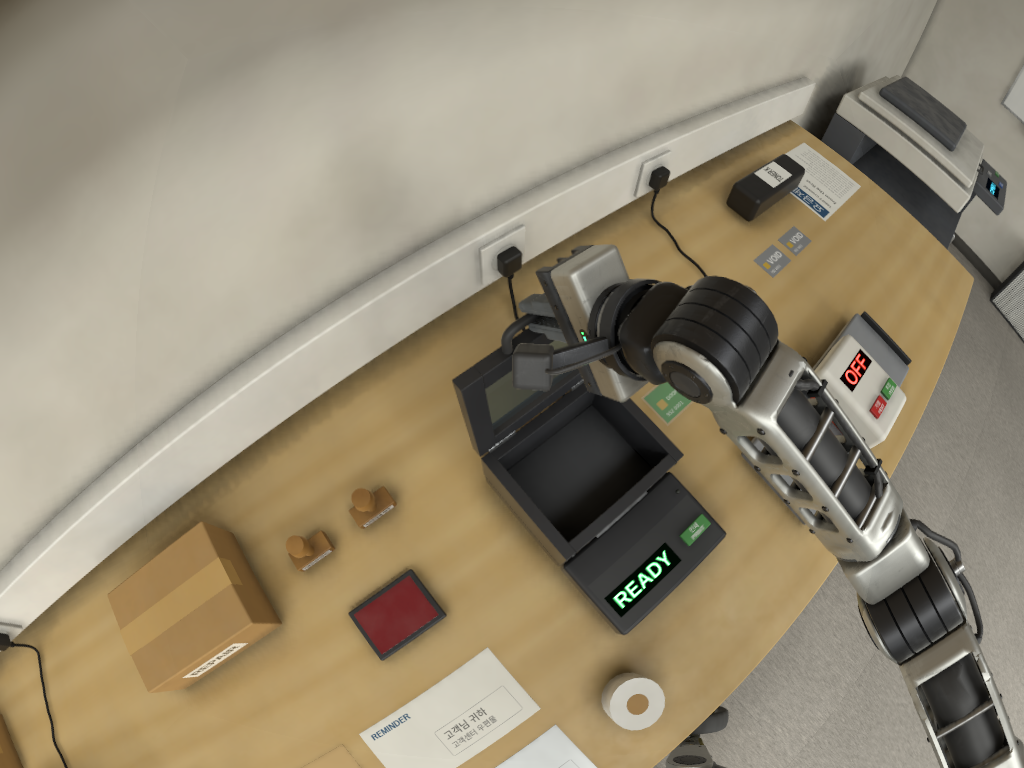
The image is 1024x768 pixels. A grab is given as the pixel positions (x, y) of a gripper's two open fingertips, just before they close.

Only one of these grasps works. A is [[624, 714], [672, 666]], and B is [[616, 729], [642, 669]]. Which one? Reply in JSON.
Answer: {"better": "B", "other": "finger_hits_object"}

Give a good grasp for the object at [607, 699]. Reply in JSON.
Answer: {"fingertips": [[609, 726], [652, 672]]}

